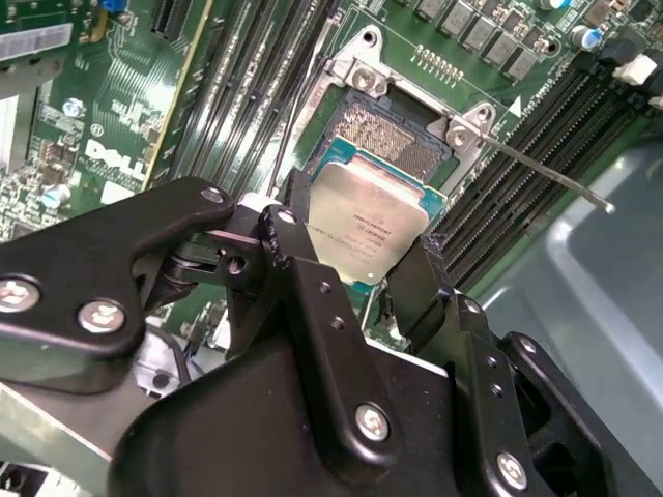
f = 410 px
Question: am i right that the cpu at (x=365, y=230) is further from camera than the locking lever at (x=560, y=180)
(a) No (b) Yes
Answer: b

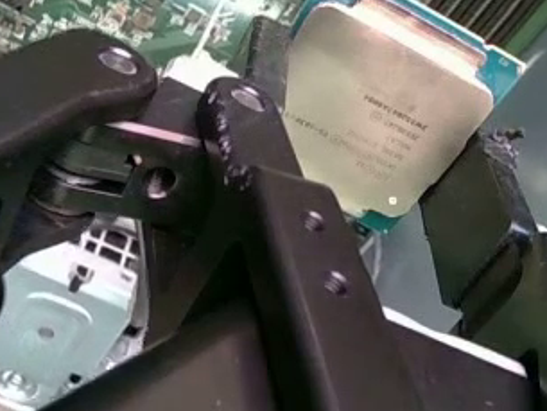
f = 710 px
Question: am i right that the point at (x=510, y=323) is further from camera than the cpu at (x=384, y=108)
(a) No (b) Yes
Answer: a

